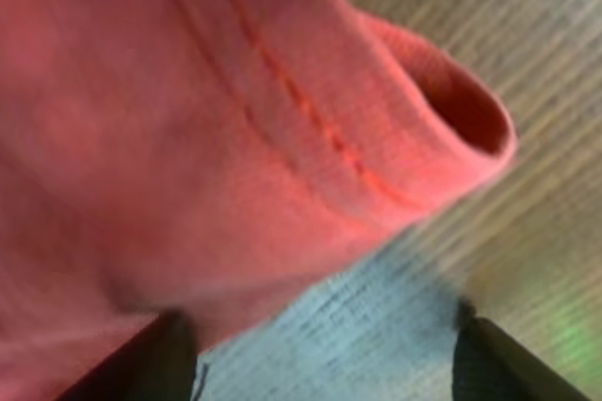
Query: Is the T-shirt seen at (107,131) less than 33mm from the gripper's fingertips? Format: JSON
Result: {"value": false}
